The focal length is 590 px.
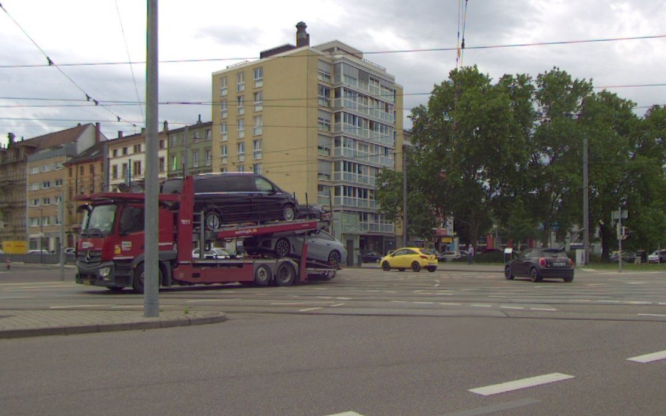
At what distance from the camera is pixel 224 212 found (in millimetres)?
20061

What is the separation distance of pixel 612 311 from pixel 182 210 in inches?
491

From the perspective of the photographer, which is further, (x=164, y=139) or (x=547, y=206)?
(x=164, y=139)

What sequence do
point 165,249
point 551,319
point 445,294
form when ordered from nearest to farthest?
point 551,319 → point 445,294 → point 165,249

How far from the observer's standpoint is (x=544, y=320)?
33.2 ft

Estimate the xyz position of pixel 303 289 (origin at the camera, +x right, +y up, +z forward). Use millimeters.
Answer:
(-812, -2164, 16181)

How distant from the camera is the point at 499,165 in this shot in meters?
59.9

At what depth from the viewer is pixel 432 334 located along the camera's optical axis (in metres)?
8.70

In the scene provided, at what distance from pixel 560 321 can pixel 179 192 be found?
482 inches

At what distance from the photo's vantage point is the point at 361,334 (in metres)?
8.65

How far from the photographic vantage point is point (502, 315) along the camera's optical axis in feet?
35.2

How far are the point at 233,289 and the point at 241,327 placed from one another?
738 centimetres

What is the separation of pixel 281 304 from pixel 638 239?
6605 cm

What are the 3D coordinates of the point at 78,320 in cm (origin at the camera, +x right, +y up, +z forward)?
(-397, -168, 898)

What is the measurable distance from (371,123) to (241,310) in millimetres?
63971

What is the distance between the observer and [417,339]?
8.23 metres

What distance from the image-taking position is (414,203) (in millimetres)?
61088

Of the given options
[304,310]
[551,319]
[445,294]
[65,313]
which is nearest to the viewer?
[65,313]

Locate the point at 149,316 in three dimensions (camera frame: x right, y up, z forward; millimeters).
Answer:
(-3039, -1718, 9561)

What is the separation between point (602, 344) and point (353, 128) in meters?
62.9

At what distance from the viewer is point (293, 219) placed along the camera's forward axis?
72.2 feet

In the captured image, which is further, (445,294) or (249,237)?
(249,237)

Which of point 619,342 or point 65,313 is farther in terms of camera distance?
point 65,313
